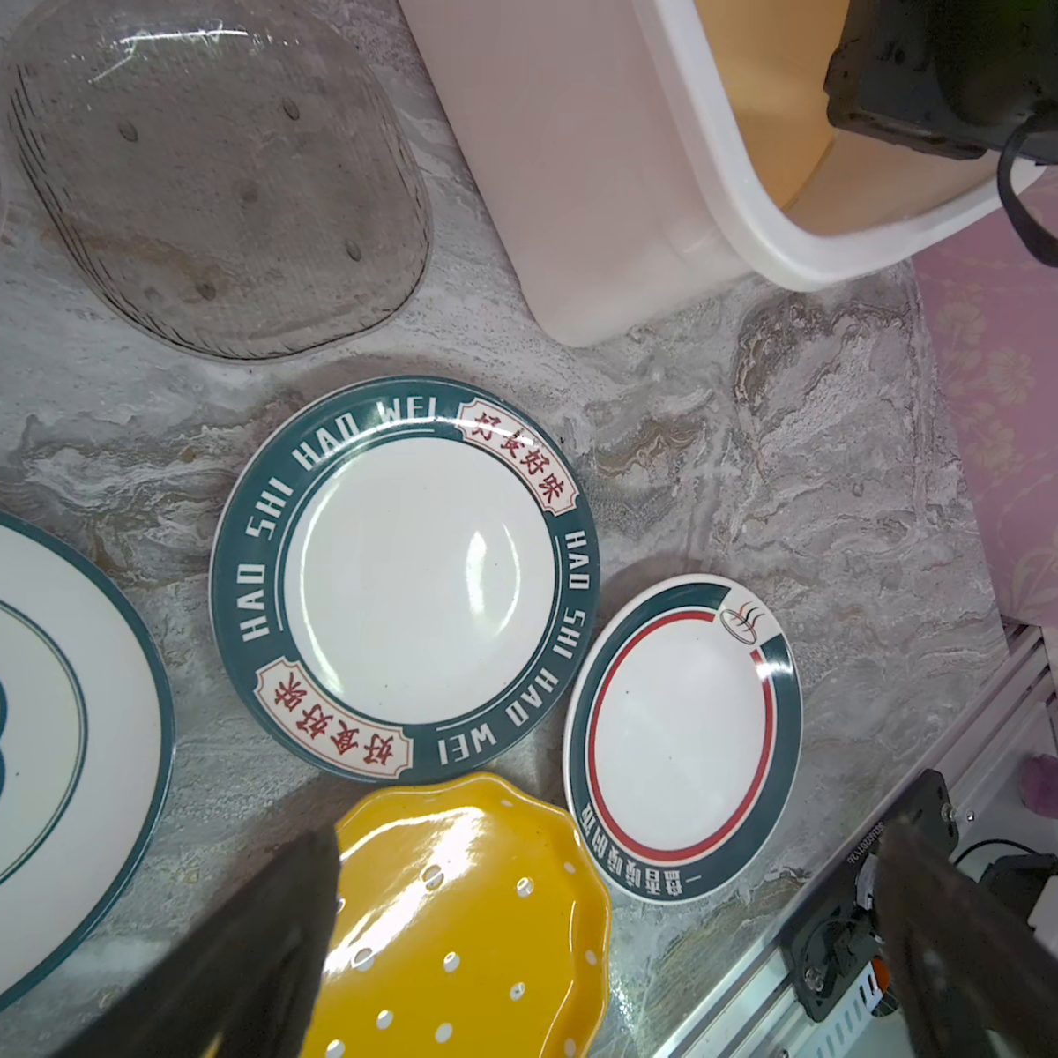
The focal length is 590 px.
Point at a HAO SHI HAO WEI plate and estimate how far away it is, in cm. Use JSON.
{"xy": [405, 578], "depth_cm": 29.3}
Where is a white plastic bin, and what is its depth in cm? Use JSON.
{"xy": [581, 93], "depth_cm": 21.3}
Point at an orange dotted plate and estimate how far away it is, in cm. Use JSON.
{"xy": [469, 942], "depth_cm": 30.0}
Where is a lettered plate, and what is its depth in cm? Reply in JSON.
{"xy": [681, 755], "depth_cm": 37.5}
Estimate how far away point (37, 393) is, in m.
0.229
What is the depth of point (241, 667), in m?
0.245
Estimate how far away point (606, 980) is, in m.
0.321
